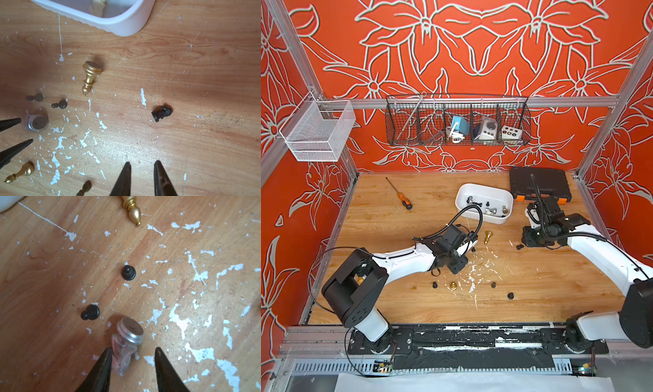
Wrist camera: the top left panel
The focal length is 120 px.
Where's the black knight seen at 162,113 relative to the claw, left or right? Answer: I'd say right.
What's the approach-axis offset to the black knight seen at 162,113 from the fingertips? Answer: 94 millimetres in the pointing direction.
